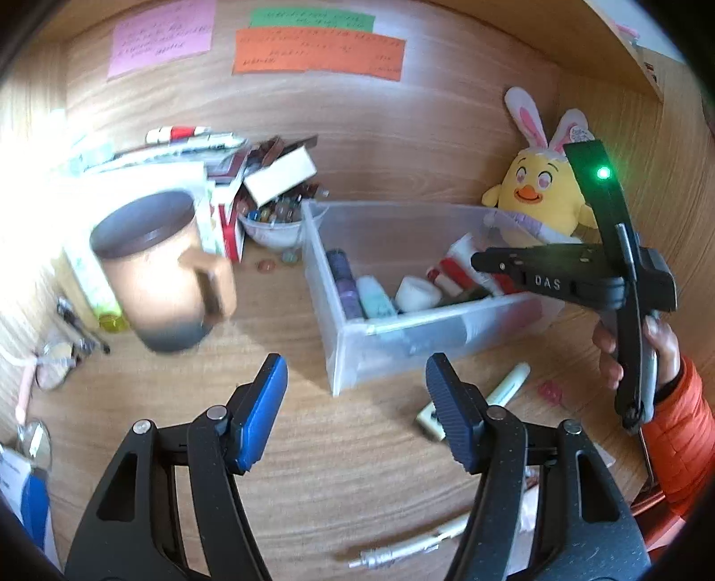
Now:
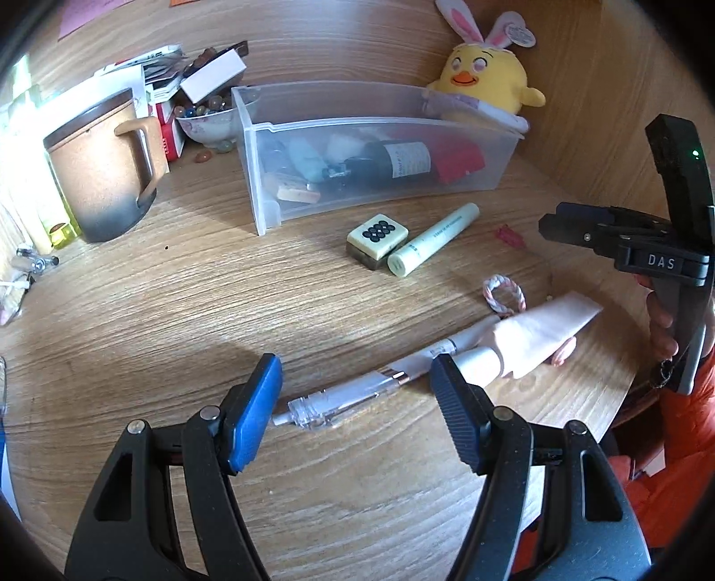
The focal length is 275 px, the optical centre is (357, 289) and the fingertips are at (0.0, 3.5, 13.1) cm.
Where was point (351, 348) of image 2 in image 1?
[411, 511]
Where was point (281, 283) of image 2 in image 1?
[355, 451]
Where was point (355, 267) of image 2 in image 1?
[420, 439]
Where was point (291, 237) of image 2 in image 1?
[363, 400]
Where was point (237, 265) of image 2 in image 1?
[314, 427]
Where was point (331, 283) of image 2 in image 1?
[398, 454]
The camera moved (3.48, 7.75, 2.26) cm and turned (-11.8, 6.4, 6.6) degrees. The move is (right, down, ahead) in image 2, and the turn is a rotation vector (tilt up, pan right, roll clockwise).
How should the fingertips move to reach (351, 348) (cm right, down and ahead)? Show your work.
Match in image 1: (411, 511)
Lens distortion: too large to triangulate
Depth ~ 13.6 cm
Right of the camera = (x - centre x) * depth / focal length = (351 - 357) * 13.6 / 275 = -0.3 cm
Down from the camera = (y - centre y) * depth / focal length = (348 - 289) * 13.6 / 275 = 2.9 cm
From the fingertips = (right, down, depth) - fingertips = (-0.3, 2.9, 13.6) - (0.0, 3.5, 13.1) = (-0.3, -0.6, 0.5) cm
Between the fingers? maybe
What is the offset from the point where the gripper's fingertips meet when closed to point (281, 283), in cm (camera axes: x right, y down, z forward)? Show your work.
Match in image 1: (355, 451)
Lens distortion: too large to triangulate
Depth ~ 15.6 cm
Right of the camera = (x - centre x) * depth / focal length = (281 - 357) * 15.6 / 275 = -4.3 cm
Down from the camera = (y - centre y) * depth / focal length = (283 - 289) * 15.6 / 275 = -0.3 cm
From the fingertips = (right, down, depth) - fingertips = (-4.3, -0.3, 15.6) - (0.0, 3.5, 13.1) = (-4.3, -3.8, 2.5) cm
Between the fingers? no
